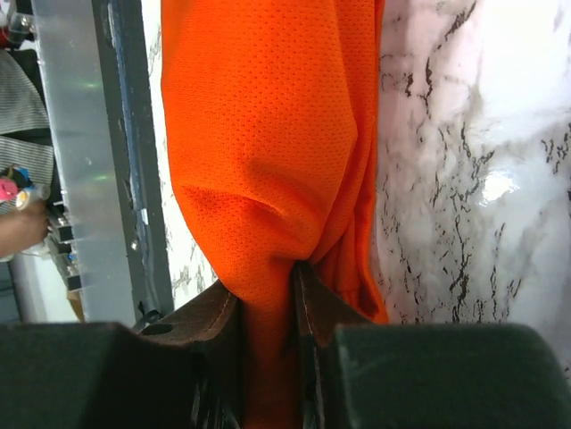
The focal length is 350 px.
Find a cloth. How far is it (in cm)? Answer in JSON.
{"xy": [270, 91], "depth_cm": 8.8}
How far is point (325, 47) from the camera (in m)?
0.089
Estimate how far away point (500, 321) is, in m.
0.102
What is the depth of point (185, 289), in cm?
29.4
